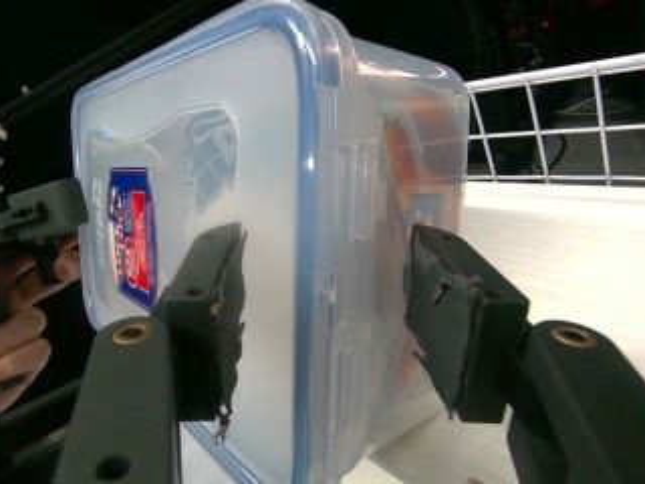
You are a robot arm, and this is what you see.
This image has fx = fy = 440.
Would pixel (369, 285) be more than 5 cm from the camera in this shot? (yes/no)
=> yes
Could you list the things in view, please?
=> A clear plastic box with a lid and label, two dark gripper fingers, a white wire grid, a pale surface and part of a hand are in view.
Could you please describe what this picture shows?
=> A clear plastic box with a blue-edged lid is tipped on its side between two dark gripper fingers, with a white wire grid and a pale surface behind it and part of a hand at the left.
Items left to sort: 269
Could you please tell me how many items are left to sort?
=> 269 items
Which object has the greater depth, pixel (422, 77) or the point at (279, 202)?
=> pixel (422, 77)
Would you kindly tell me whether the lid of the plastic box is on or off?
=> The lid is on the box.
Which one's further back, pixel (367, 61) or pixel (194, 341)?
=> pixel (367, 61)
